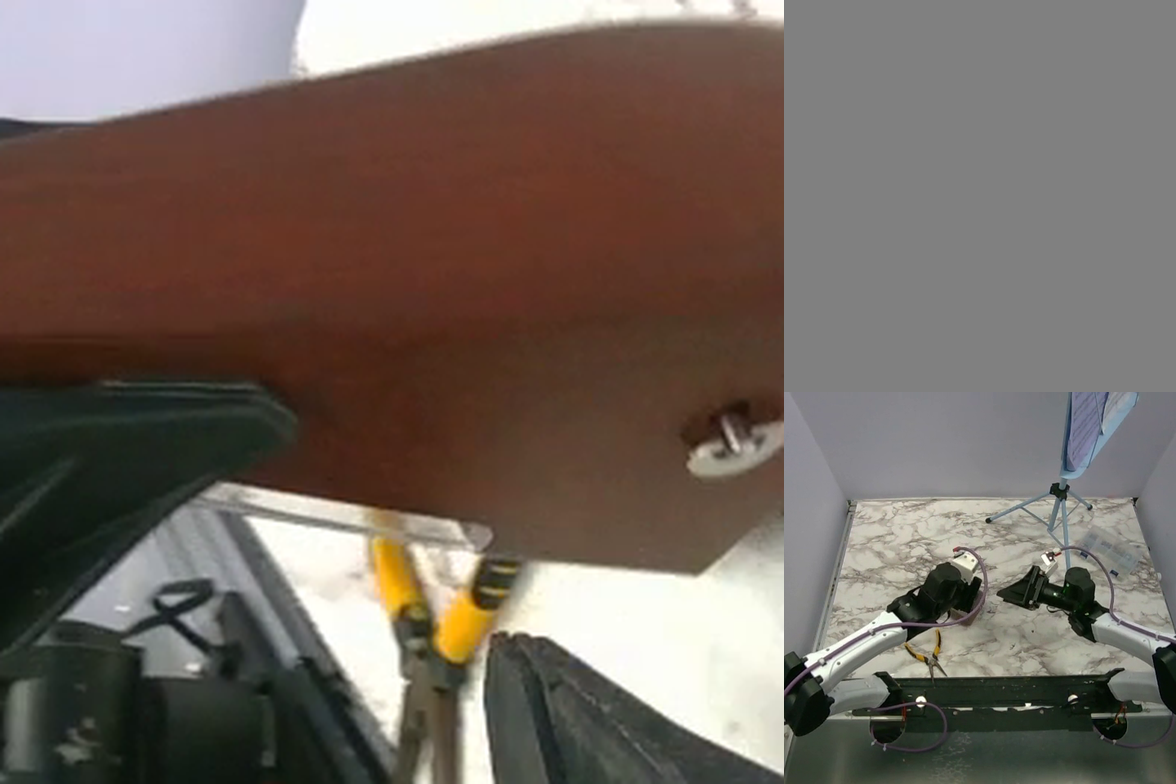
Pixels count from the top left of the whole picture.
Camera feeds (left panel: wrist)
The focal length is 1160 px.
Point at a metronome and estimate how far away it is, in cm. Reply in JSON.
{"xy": [500, 272], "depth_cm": 19.5}
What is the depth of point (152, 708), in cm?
53.0
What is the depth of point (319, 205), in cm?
19.7
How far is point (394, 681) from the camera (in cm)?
46.9
